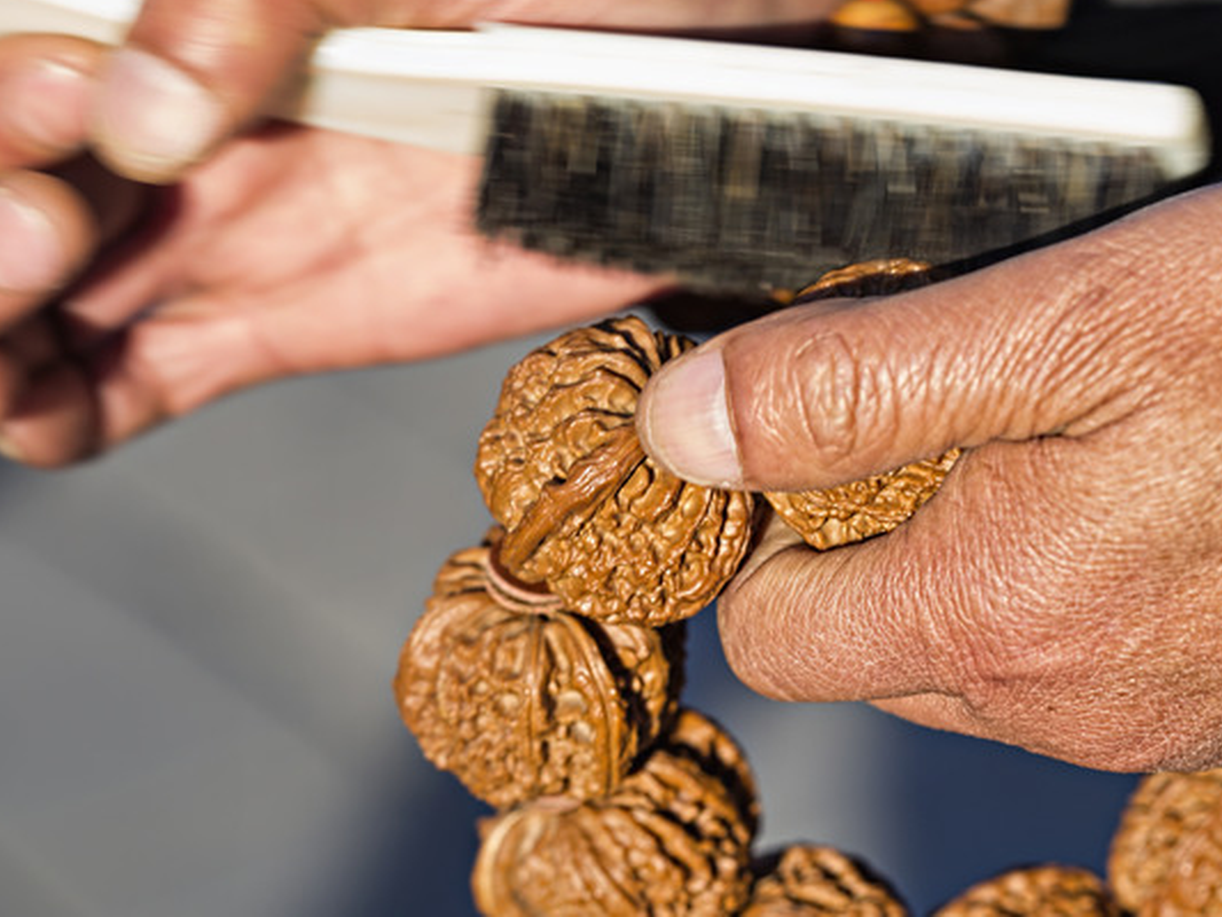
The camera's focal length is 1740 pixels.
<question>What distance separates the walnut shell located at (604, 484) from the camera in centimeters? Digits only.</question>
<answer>23.8</answer>
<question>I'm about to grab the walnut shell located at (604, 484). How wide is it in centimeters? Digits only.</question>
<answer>4.3</answer>
